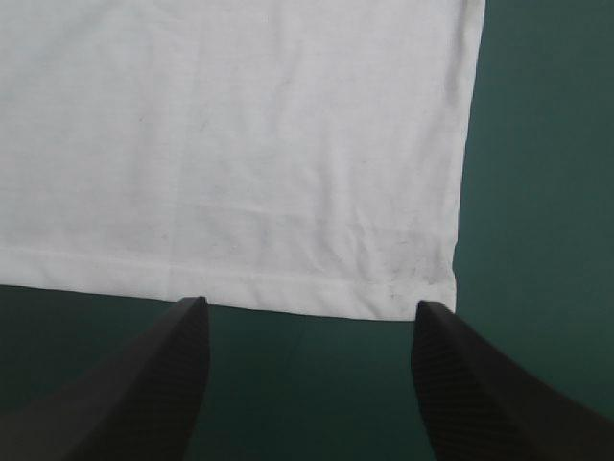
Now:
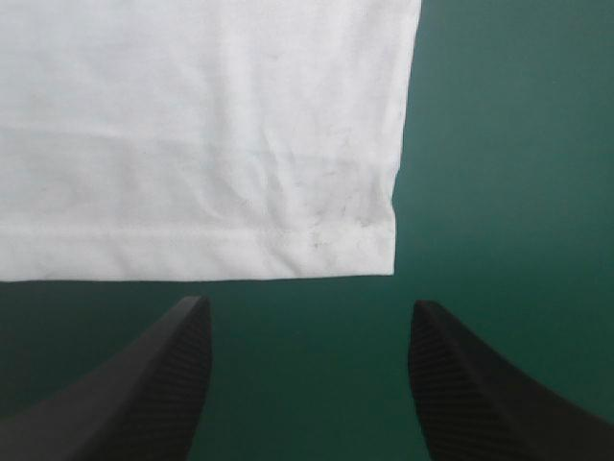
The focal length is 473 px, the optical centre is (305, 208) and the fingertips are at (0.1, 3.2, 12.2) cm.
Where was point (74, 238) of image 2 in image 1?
[229, 277]
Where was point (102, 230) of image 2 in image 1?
[246, 273]
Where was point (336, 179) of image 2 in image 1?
[407, 246]
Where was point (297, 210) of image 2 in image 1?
[379, 268]
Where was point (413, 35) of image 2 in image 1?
[462, 146]
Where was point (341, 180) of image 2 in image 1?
[411, 247]
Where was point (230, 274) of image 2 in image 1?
[329, 312]
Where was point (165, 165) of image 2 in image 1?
[289, 232]
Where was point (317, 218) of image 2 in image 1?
[393, 275]
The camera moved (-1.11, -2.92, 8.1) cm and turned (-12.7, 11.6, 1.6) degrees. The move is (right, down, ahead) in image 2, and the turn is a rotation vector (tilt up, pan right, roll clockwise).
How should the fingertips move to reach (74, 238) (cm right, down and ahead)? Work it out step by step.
Same point in image 1: (229, 277)
Lens distortion: small
Without the rotation = (229, 277) rotated by (12.7, -11.6, -1.6) degrees = (127, 176)
Shift in y = 176 - 238 = -62 px
Pixels from centre = 176 - 208 = -32 px
Depth = (focal length * move down - pixels from centre * move ahead) / shift = (473 * (-2.92) - (-32) * 8.1) / (-62) = (-1381.16 - (-259.2)) / (-62) = -1121.96 / (-62) = 18.1 cm
Right of the camera = (x - centre x) * depth / focal length = (74 - 305) * 18.1 / 473 = -8.8 cm
Down from the camera = (y - centre y) * depth / focal length = (238 - 208) * 18.1 / 473 = 1.1 cm
From the fingertips = (right, down, depth) - fingertips = (-8.8, 1.1, 18.1) - (0.1, 3.2, 12.2) = (-8.9, -2.1, 5.9) cm
Between the fingers? no
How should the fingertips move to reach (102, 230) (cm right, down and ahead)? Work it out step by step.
Same point in image 1: (246, 273)
Lens distortion: small
Without the rotation = (246, 273) rotated by (12.7, -11.6, -1.6) degrees = (146, 171)
Shift in y = 171 - 230 = -59 px
Pixels from centre = 171 - 208 = -37 px
Depth = (focal length * move down - pixels from centre * move ahead) / shift = (473 * (-2.92) - (-37) * 8.1) / (-59) = (-1381.16 - (-299.7)) / (-59) = -1081.46 / (-59) = 18.3 cm
Right of the camera = (x - centre x) * depth / focal length = (102 - 305) * 18.3 / 473 = -7.9 cm
Down from the camera = (y - centre y) * depth / focal length = (230 - 208) * 18.3 / 473 = 0.9 cm
From the fingertips = (right, down, depth) - fingertips = (-7.9, 0.9, 18.3) - (0.1, 3.2, 12.2) = (-8.0, -2.3, 6.1) cm
Between the fingers? no
